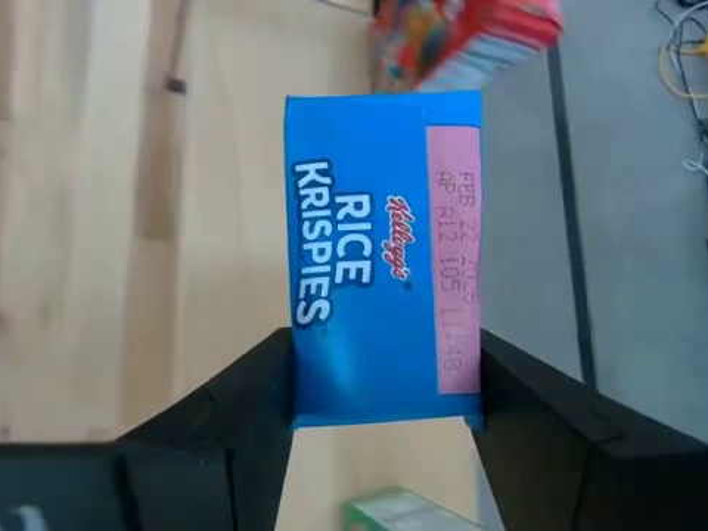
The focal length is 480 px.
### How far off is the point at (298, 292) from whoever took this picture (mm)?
97 millimetres

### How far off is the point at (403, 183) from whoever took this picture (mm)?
100 millimetres

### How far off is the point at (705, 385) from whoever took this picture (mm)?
2065 millimetres

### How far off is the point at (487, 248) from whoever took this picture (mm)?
1658 millimetres

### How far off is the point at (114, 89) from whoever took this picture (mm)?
398 millimetres

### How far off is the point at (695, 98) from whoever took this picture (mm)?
2391 millimetres

